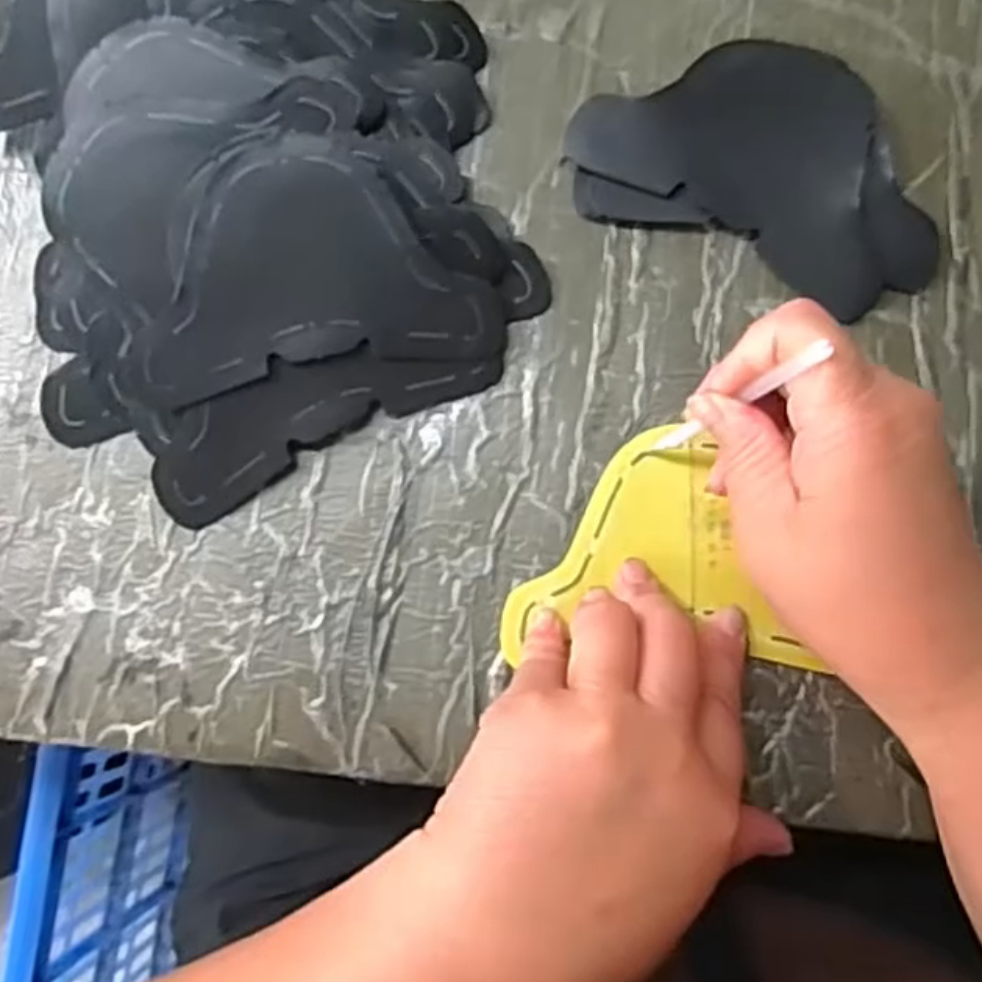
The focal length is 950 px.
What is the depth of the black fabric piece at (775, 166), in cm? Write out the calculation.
Edges: (570, 118), (938, 267)
Actual span ~ 15.7 cm
Apparent span = sqrt((938 - 570)**2 + (267 - 118)**2) = 397 px
Distance from the camera = focal length * actual span / apparent span = 950 * 15.7 / 397 = 37.6 cm
